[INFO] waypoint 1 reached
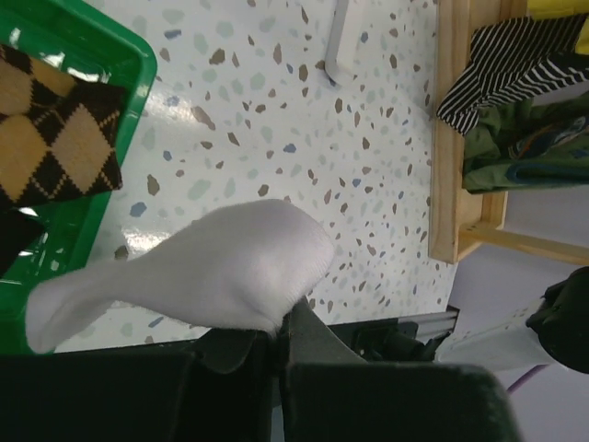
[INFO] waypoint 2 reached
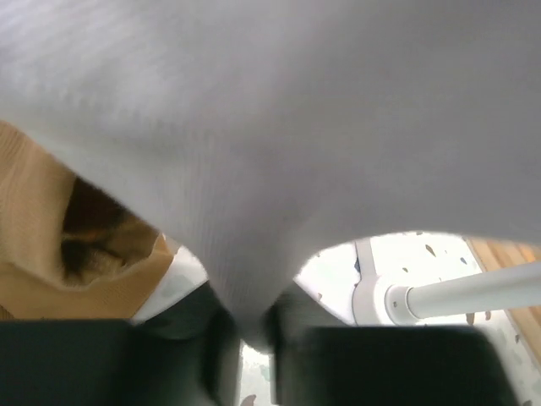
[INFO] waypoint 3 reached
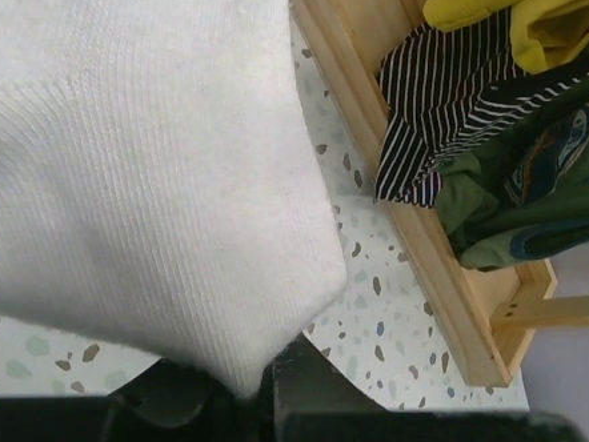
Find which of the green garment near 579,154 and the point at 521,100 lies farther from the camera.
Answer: The green garment near 579,154.
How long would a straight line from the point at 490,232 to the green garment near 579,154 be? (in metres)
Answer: About 0.120 metres.
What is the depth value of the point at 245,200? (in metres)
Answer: About 0.085 metres.
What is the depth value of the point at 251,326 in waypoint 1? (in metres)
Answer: About 0.092 metres.
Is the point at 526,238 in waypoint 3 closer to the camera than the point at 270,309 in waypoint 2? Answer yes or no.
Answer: No.
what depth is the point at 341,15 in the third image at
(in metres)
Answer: About 0.526 metres.
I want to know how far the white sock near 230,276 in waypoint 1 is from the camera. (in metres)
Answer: About 0.096 metres.
